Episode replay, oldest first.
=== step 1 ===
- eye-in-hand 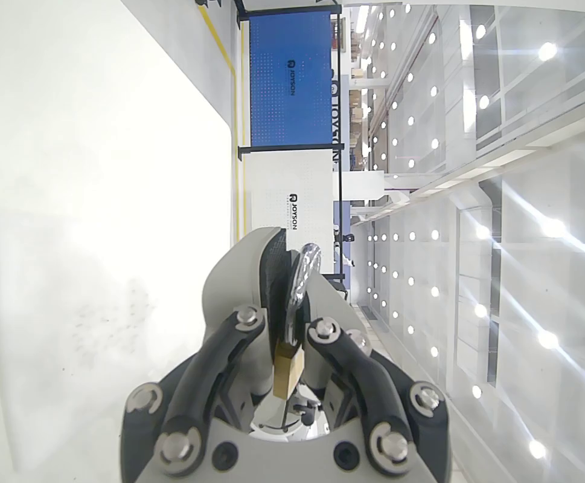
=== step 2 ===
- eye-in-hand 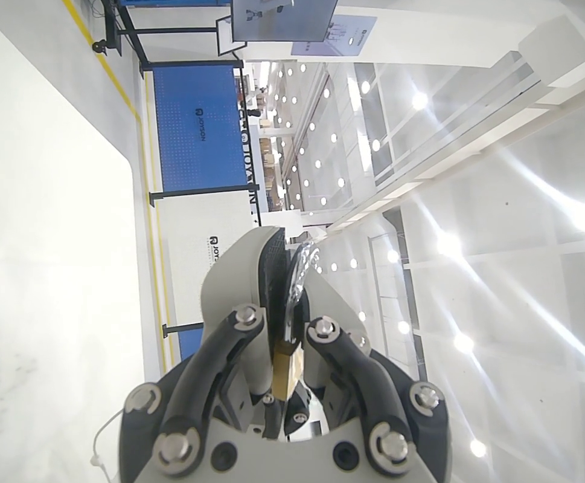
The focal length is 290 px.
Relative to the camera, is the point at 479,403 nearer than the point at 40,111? no
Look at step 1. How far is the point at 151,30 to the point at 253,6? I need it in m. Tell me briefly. Close to 2.1m.
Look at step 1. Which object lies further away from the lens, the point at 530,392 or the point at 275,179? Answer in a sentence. That would be the point at 530,392.
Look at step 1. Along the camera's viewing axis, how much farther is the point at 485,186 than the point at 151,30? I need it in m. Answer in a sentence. It's 5.2m deeper.
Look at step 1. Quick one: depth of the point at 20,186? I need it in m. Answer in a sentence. I'd say 0.2m.
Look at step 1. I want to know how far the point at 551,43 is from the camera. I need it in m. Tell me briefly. Maybe 4.8m.
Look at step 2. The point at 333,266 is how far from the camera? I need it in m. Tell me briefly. Around 9.6m.
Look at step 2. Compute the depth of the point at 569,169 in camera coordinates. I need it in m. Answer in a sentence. That's 4.8m.
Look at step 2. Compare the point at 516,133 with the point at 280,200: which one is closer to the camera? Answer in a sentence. The nearer one is the point at 516,133.
